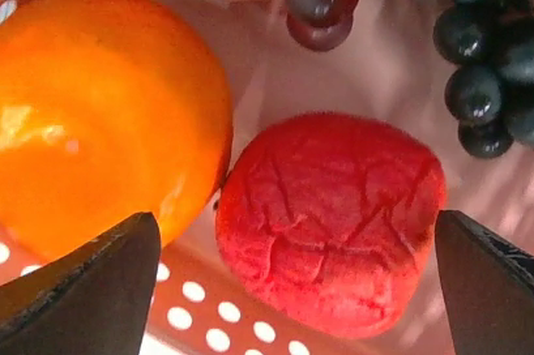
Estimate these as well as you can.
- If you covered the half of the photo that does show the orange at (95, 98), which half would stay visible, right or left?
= right
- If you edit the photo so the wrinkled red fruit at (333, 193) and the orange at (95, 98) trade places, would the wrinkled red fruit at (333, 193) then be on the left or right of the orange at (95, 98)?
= left
